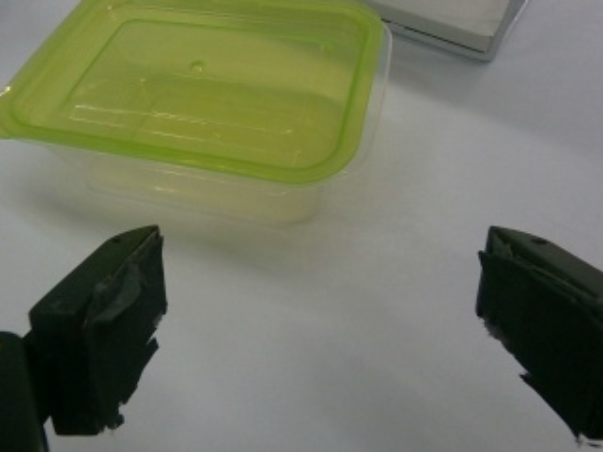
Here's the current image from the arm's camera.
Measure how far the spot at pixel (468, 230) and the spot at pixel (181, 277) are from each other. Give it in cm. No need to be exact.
It's about 13 cm.

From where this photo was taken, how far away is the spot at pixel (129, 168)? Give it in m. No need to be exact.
0.21 m from the camera.

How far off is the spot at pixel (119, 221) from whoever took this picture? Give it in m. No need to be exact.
Depth: 0.19 m.

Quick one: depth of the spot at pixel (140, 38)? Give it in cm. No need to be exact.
20 cm from the camera.

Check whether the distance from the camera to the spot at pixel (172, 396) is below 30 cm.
Yep

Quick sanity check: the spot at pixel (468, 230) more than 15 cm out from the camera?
Yep

